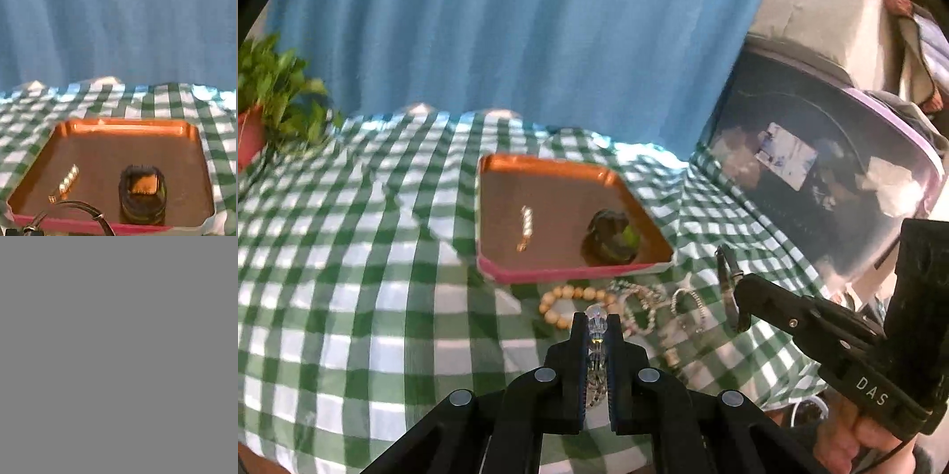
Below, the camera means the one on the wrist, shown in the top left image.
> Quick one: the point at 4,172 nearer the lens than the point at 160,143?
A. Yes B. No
A.
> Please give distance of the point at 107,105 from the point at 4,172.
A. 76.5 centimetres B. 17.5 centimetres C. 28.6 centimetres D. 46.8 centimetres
C.
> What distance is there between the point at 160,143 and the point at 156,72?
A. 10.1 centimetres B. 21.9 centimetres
B.
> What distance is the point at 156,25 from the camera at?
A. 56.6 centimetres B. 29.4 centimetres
A.
